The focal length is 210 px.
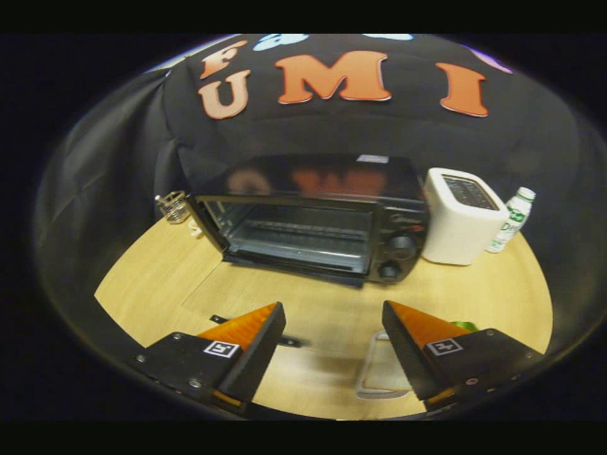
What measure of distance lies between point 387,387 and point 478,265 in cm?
32.4

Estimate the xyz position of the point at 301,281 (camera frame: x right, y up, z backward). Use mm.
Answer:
(-5, -115, -373)

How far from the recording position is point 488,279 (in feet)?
0.896

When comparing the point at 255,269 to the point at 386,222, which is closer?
the point at 386,222

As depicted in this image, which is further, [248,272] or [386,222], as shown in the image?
[248,272]

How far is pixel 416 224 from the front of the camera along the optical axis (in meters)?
0.191

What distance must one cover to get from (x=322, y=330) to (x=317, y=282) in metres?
0.108

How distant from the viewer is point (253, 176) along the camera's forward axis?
0.342 m

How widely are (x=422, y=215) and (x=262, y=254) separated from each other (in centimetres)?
31.6

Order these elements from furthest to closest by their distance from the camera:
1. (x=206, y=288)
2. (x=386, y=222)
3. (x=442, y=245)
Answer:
(x=206, y=288)
(x=442, y=245)
(x=386, y=222)

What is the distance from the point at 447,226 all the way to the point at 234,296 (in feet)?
1.322

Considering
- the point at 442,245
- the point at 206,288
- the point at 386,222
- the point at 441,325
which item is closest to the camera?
the point at 441,325

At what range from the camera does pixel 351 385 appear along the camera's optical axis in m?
0.196

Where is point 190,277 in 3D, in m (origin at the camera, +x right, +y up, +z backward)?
(-0.277, -0.131, -0.435)

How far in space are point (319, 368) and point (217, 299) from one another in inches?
9.78

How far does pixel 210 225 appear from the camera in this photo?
0.392 meters

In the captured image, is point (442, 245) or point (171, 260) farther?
point (171, 260)

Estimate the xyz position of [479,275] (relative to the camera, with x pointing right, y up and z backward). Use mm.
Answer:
(340, -106, -286)

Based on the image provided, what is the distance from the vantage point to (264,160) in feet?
1.417

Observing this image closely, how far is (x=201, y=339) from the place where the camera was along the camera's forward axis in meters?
0.082

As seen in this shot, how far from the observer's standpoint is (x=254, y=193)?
27.9 centimetres

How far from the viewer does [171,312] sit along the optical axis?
35.0 centimetres

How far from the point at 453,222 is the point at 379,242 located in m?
0.136
